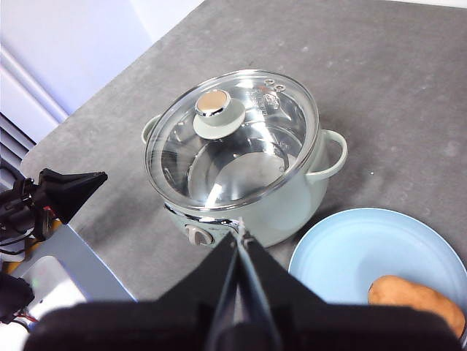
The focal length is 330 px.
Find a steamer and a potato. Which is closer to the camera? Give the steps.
Steamer: at (292, 197), depth ≈ 39.4 cm
Potato: at (416, 300), depth ≈ 33.5 cm
Depths: 33.5 < 39.4
Closer to the camera: potato
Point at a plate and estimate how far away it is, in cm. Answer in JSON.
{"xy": [350, 248], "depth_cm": 43.5}
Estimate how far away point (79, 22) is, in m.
1.300
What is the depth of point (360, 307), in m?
0.058
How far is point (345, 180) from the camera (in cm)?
49.9
